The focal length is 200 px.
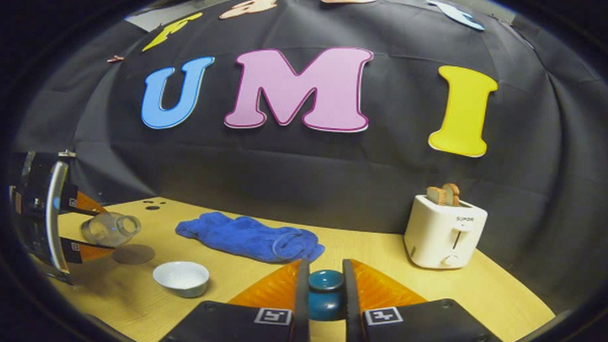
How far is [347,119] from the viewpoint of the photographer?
44.5 cm

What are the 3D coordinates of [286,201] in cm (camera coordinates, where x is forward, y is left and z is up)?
(53.1, 4.7, -9.1)

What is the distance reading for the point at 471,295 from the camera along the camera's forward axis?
0.560ft

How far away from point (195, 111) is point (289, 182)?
1.294ft

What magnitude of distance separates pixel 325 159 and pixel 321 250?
23.8 centimetres

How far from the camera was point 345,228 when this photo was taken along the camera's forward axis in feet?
1.695

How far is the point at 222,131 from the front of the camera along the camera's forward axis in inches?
20.43

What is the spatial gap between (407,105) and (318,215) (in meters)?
0.393

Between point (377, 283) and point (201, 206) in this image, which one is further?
point (201, 206)

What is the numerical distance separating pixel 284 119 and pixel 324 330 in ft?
1.560

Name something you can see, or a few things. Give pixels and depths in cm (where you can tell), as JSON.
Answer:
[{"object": "dark teal teacup lid", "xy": [325, 284], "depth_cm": 10.3}, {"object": "table", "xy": [496, 302]}, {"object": "blue cloth", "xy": [249, 240], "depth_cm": 38.3}, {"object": "white toaster", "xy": [444, 232], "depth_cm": 27.7}, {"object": "round brown coaster", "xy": [133, 254]}]

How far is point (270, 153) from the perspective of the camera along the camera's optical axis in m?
0.507

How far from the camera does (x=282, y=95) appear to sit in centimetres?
46.1

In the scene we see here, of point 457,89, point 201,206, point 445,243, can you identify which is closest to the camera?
point 445,243

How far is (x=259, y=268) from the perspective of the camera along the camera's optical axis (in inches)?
11.90

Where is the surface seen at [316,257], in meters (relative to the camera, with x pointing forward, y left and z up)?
(0.351, -0.021, -0.187)

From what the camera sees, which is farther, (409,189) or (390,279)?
(409,189)

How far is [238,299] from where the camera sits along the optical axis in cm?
7.5
